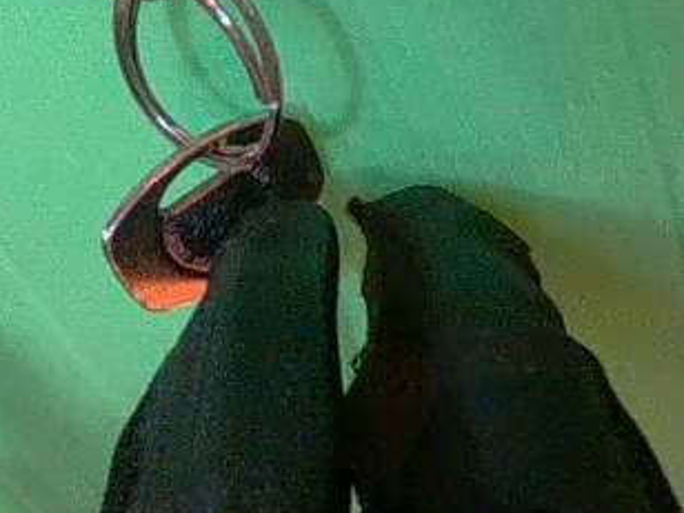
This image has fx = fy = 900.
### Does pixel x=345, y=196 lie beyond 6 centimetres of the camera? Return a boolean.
true

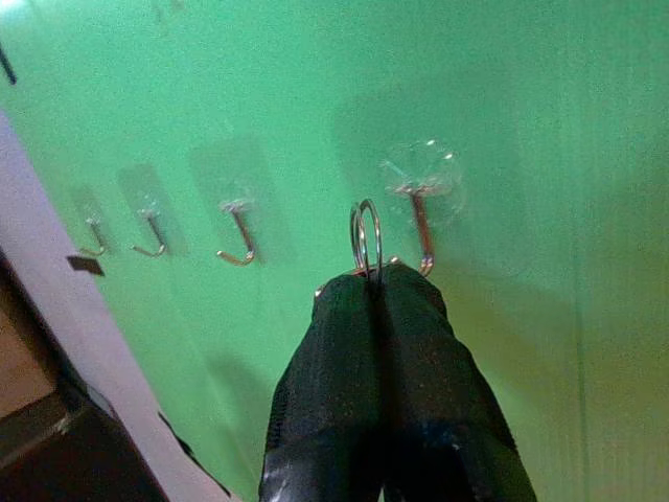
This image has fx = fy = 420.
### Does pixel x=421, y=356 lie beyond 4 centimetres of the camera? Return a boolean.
true

